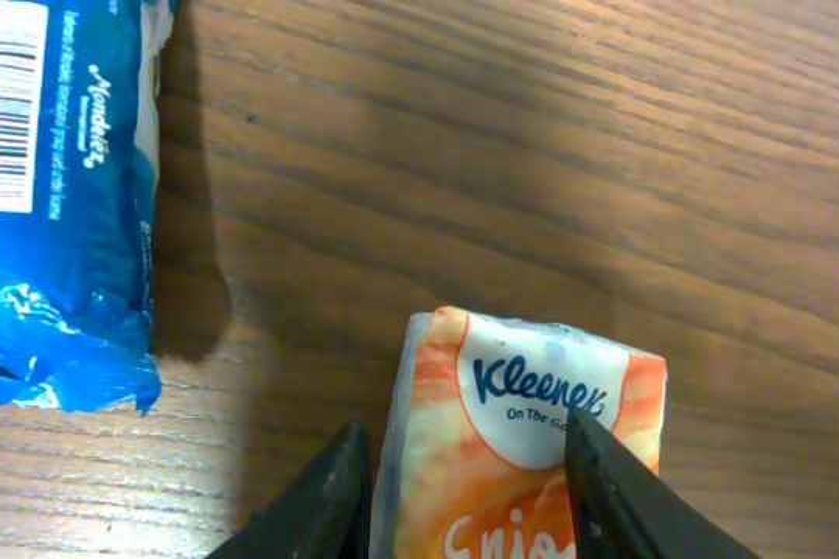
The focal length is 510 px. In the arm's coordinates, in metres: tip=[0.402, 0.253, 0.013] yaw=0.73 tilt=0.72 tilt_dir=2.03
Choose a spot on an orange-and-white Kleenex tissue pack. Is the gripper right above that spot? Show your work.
Orange-and-white Kleenex tissue pack: at (530, 404)
Where the gripper would land: (454, 462)
Error right in the picture ≈ 0.012 m
Error up in the picture ≈ 0.011 m
Picture right, in the arm's axes = (cos(yaw), sin(yaw)) = (cos(0.73), sin(0.73)) = (0.745, 0.667)
Picture up, in the arm's axes = (-sin(yaw), cos(yaw)) = (-0.667, 0.745)
Move = error right × picture right + error up × picture up = 0.012 × (0.745, 0.667) + 0.011 × (-0.667, 0.745) = (0.002, 0.016) m
Goal = tip + move = (0.402, 0.253) + (0.002, 0.016) = (0.404, 0.269) m
Length of the move = √(0.002² + 0.016²) = 0.016 m
Lined up (within 0.02 m)? 0.016 < 0.02, so yes
